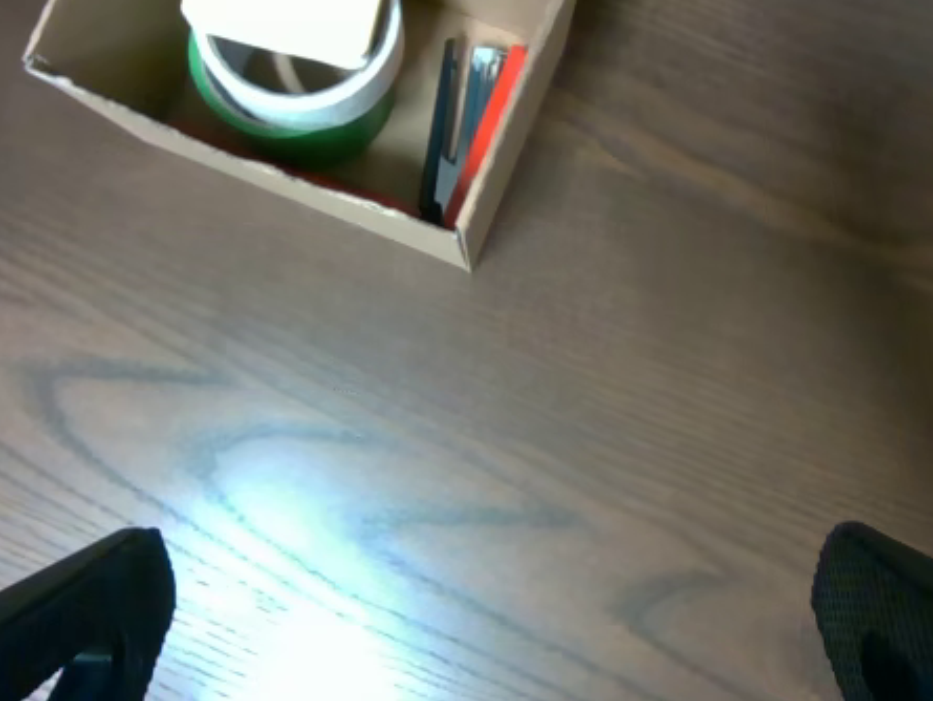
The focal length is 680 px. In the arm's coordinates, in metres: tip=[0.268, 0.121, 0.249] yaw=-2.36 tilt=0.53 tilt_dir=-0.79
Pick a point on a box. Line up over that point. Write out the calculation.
Box: pixel (105, 49)
Where the gripper would land: (490, 449)
Offset right in the picture ≈ -0.175 m
Offset up in the picture ≈ 0.179 m
Picture right, in the arm's axes = (cos(yaw), sin(yaw)) = (cos(-2.36), sin(-2.36)) = (-0.710, -0.704)
Picture up, in the arm's axes = (-sin(yaw), cos(yaw)) = (0.704, -0.710)
Move = offset right × picture right + offset up × picture up = -0.175 × (-0.710, -0.704) + 0.179 × (0.704, -0.710) = (0.250, -0.004) m
New position = tip + move = (0.268, 0.121) + (0.250, -0.004) = (0.518, 0.117) m
Distance to move = √(0.250² + (-0.004)²) = 0.250 m
Lined up to begin with (within 0.02 m)? 0.250 ≥ 0.02, so no
